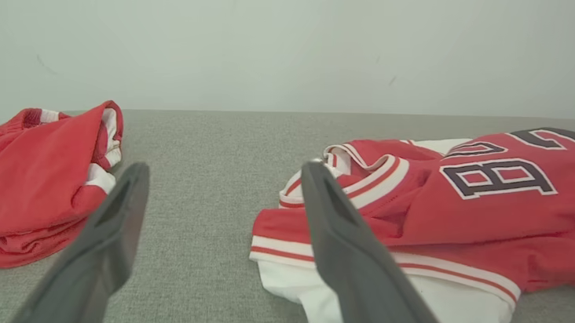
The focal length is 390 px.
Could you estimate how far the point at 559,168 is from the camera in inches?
10.84

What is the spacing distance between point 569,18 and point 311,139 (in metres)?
0.532

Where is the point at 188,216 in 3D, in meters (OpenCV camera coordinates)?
(-0.076, 0.043, 0.286)

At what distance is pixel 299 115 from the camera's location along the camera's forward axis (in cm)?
48.7

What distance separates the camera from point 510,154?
28.2 centimetres

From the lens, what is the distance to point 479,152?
0.286 meters

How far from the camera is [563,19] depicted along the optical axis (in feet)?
2.190

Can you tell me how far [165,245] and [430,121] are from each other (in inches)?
14.62

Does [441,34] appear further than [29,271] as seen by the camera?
Yes

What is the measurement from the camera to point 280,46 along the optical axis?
620 mm

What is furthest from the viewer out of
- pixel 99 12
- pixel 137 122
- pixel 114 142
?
pixel 99 12

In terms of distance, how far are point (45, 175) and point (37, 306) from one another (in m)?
0.239

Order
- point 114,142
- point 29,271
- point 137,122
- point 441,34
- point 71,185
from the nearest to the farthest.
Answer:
point 29,271 → point 71,185 → point 114,142 → point 137,122 → point 441,34

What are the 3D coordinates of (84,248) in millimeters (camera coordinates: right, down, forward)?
(-41, 18, 72)

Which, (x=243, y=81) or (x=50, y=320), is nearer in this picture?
(x=50, y=320)

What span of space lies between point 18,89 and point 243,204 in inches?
20.92

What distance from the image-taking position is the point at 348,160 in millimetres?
347

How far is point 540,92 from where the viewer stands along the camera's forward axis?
2.371 feet

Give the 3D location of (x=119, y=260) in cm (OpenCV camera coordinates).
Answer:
(-3.7, 2.2, 7.9)

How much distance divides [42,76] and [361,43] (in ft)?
1.752

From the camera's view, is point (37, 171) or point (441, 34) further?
point (441, 34)

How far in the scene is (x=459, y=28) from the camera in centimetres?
65.0

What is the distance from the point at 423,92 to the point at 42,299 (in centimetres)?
70.3
